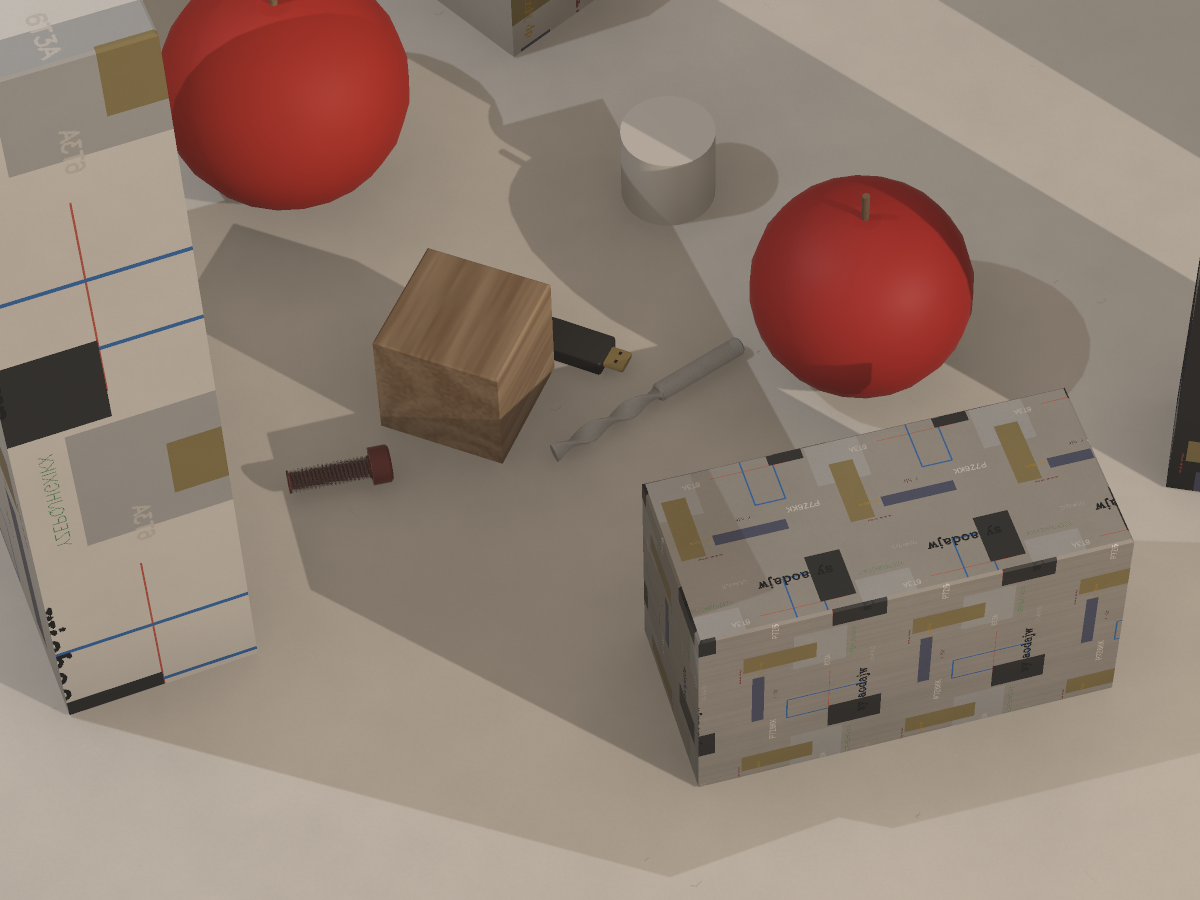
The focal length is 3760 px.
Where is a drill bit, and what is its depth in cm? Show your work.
Location: (656, 392)
Opposite edges: (553, 453), (741, 343)
Size in the image = √((741 − 553)² + (453 − 343)²) = 218 px
Physical size ≈ 7.5 cm
Depth = focal length × physical size / size in the image = 3760 × 7.5 / 218 = 129.4 cm
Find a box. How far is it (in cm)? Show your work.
Location: (883, 585)
Opposite edges: (648, 640), (1126, 525)
Size in the image = √((1126 − 648)² + (640 − 525)²) = 492 px
Physical size ≈ 15.3 cm
Depth = focal length × physical size / size in the image = 3760 × 15.3 / 492 = 116.9 cm
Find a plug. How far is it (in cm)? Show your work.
Location: (586, 348)
Opposite edges: (553, 338), (627, 363)
Size in the image = √((627 − 553)² + (363 − 338)²) = 78 px
Physical size ≈ 2.6 cm
Depth = focal length × physical size / size in the image = 3760 × 2.6 / 78 = 125.3 cm
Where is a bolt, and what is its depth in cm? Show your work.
Location: (345, 471)
Opposite edges: (288, 482), (391, 462)
Size in the image = √((391 − 288)² + (482 − 462)²) = 105 px
Physical size ≈ 3.3 cm
Depth = focal length × physical size / size in the image = 3760 × 3.3 / 105 = 118.2 cm
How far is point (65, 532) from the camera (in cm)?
108.3
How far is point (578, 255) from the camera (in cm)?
126.2
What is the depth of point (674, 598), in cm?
109.4
